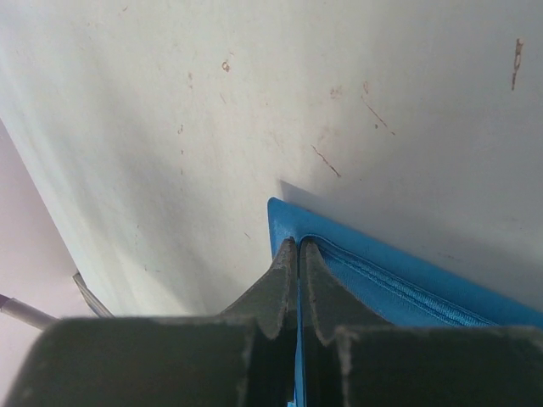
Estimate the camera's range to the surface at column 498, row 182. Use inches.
Around 3.6 in.
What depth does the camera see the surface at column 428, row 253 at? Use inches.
I'd say 4.6 in.
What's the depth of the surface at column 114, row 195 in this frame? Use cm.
It's about 33.2 cm away.
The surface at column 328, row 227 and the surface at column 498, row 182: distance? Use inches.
2.6 in
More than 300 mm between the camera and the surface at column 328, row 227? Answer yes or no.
No
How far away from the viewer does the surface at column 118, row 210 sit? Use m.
0.346 m from the camera.
